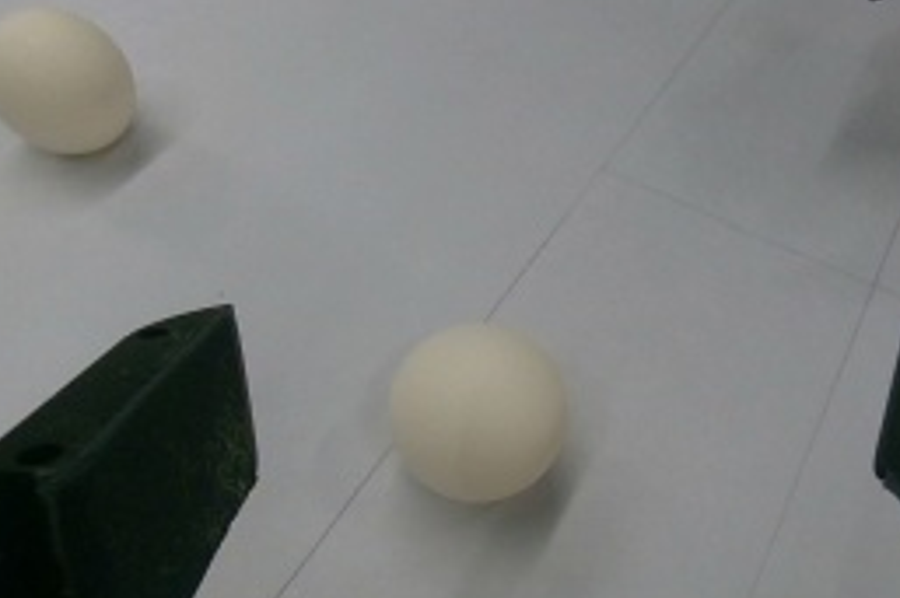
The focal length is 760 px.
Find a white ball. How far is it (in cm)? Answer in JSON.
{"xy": [478, 386], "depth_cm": 15.6}
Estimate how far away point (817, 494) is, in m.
0.19
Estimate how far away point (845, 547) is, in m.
0.18
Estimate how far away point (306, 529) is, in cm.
17.5
